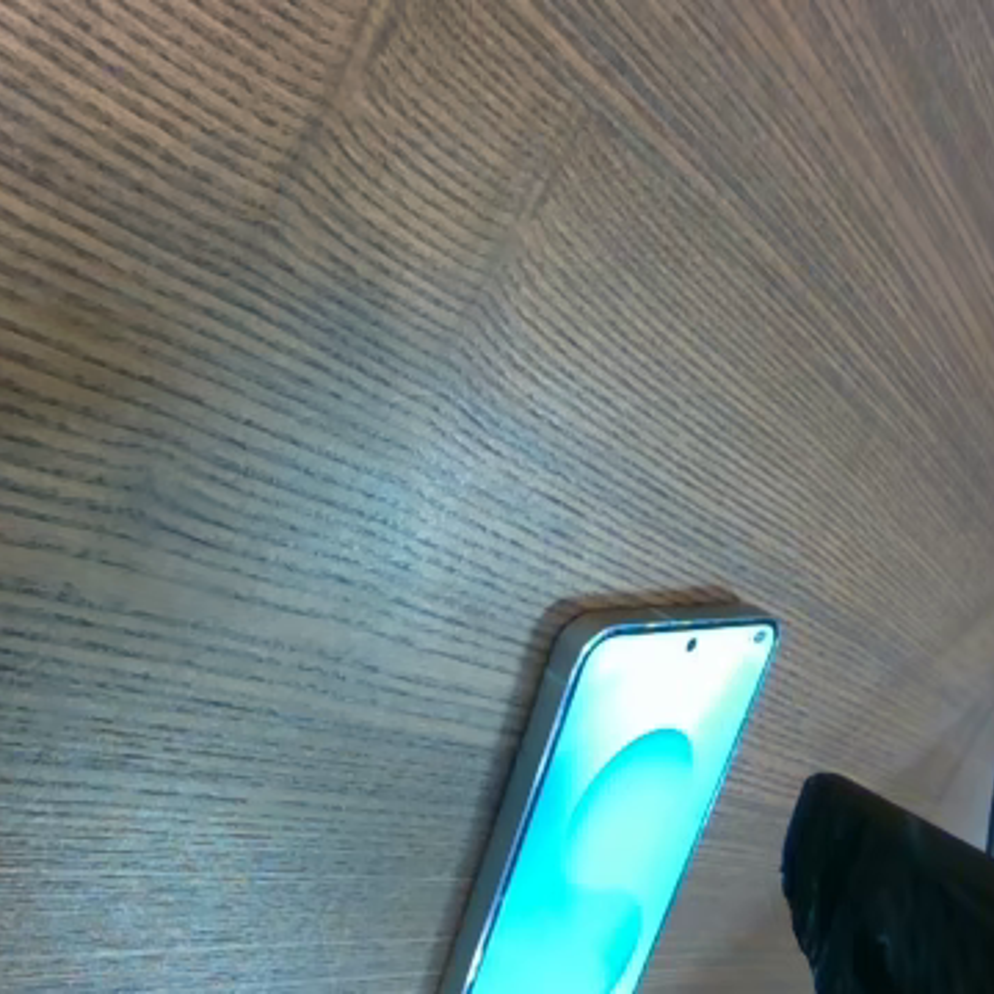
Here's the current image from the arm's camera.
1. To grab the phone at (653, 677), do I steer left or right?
Right
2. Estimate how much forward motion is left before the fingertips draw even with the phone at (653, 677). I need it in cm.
7.9 cm
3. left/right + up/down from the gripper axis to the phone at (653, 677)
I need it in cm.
5.9 cm to the right, 4.2 cm down
